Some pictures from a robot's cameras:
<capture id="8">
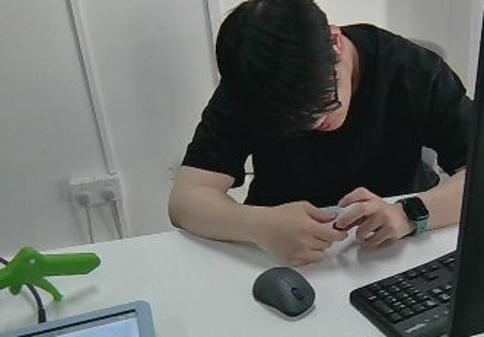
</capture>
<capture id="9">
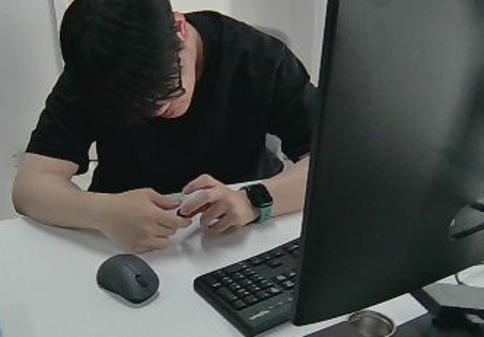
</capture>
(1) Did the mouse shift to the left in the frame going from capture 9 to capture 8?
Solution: No
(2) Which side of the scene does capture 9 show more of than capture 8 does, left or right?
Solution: Right
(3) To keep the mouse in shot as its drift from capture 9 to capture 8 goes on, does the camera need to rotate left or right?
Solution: Right
